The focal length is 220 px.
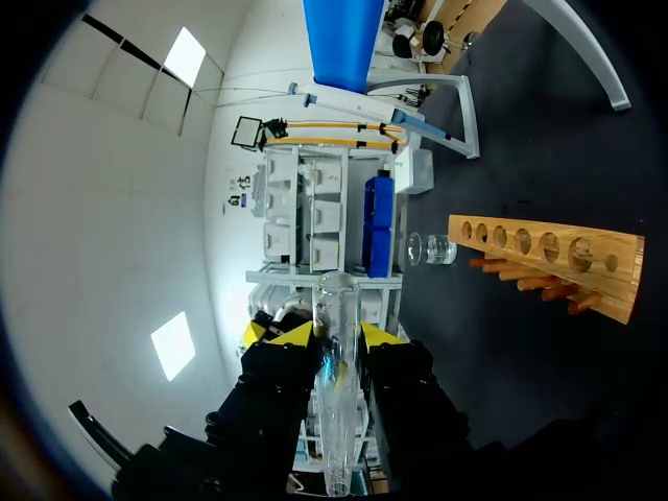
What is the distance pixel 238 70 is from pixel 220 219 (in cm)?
209.4

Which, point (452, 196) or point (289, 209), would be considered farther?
point (289, 209)

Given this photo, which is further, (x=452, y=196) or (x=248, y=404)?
(x=452, y=196)

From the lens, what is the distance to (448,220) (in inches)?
16.57

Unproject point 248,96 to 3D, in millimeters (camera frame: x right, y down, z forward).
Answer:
(-1114, -1834, 2128)

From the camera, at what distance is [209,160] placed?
7.403ft

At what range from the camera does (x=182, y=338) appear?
179.4 cm

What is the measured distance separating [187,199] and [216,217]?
0.451 meters

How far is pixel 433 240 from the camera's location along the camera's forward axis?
1.260 ft

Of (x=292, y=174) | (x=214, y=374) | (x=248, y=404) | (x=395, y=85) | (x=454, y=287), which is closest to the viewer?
(x=248, y=404)

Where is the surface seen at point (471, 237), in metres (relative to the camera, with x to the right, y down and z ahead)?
(0.146, -0.007, 0.211)

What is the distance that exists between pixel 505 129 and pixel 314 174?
158.3cm

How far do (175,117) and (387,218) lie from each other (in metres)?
2.331

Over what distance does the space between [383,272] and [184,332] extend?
2.214m

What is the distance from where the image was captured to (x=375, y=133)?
214.1 centimetres

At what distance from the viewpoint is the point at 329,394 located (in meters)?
0.133

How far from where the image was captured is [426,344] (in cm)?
48.1

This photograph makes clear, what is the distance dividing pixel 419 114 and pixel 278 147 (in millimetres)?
1549

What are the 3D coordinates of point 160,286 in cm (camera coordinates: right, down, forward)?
(-173.9, 41.7, 159.8)

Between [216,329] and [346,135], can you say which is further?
[216,329]

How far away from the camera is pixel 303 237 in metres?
2.289

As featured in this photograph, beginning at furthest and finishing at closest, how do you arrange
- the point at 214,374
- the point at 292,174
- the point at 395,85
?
the point at 214,374, the point at 292,174, the point at 395,85

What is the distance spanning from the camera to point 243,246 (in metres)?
2.405
